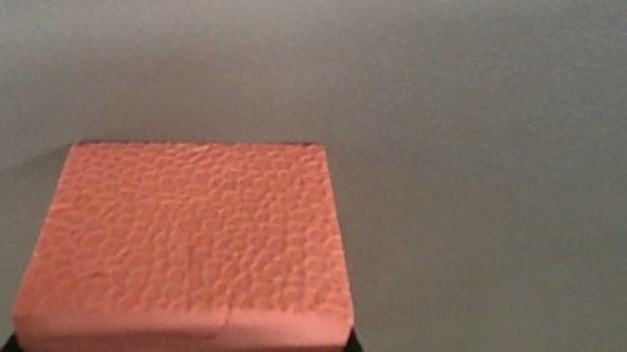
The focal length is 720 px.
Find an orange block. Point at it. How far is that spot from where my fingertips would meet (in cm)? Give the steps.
Where the fingertips would meet: pixel (193, 344), depth ~ 16.4 cm
Orange block: pixel (185, 297), depth ~ 12.4 cm
Forward = object depth - fingertip depth = 12.4 - 16.4 = -4.0 cm
Right of the fingertips ~ 0.1 cm
Down from the fingertips ~ -2.4 cm
Total distance = sqrt(forward**2 + right**2 + down**2) = sqrt((-4.0)**2 + 0.1**2 + (-2.4)**2) = 4.7 cm
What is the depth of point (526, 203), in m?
0.172
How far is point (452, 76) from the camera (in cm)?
16.0
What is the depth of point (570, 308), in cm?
18.5
